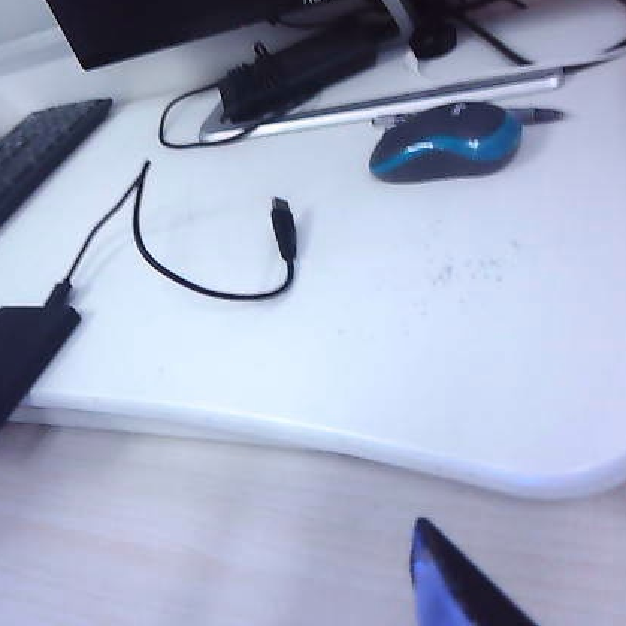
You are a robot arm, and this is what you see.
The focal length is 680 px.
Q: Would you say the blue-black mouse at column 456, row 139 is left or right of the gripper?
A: right
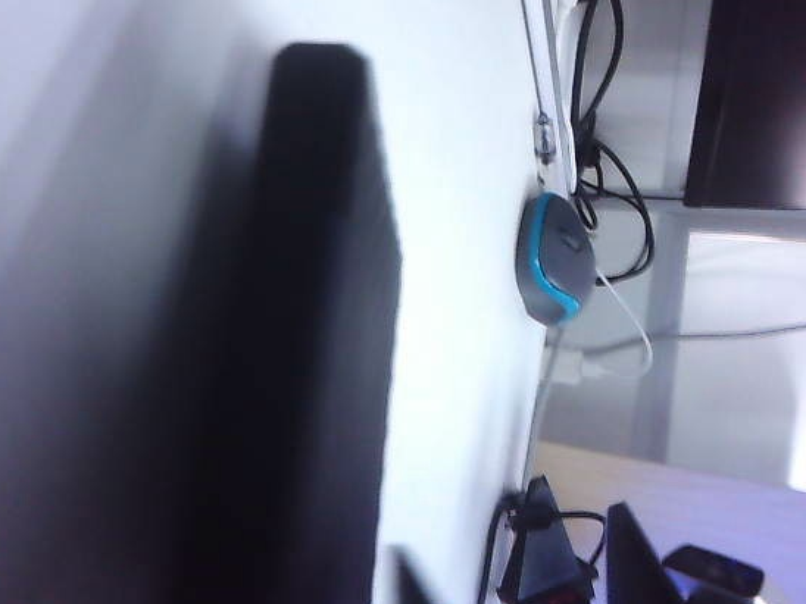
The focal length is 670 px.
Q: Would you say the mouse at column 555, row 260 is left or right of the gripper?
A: right
